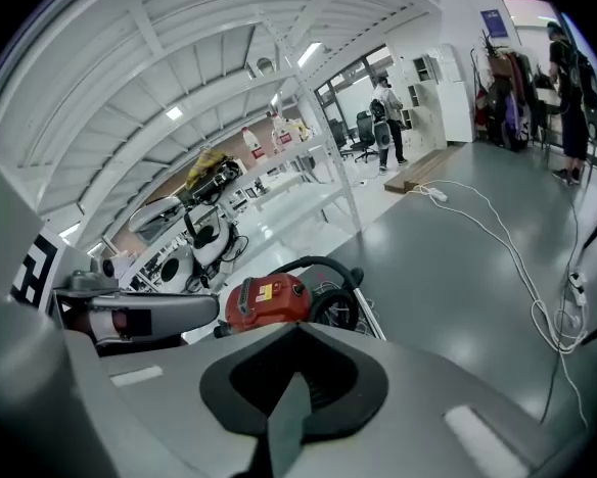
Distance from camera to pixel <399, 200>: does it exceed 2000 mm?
No

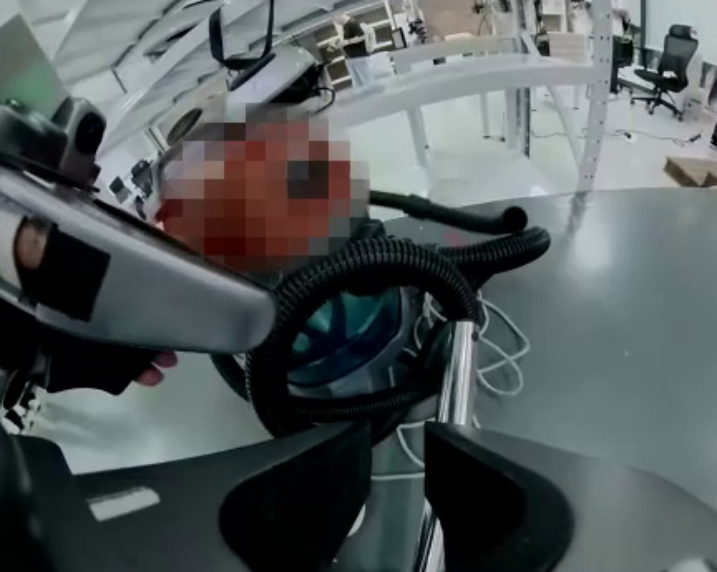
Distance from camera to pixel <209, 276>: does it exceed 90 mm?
No

